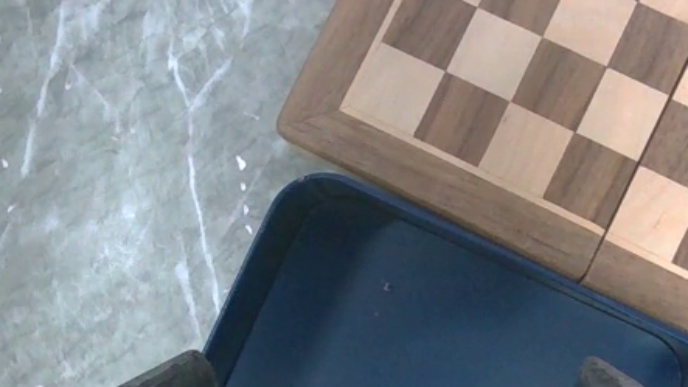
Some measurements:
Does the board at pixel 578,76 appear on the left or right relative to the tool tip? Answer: Right.
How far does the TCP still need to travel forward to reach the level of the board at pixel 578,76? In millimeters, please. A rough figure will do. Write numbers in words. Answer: One hundred sixty-three millimetres.
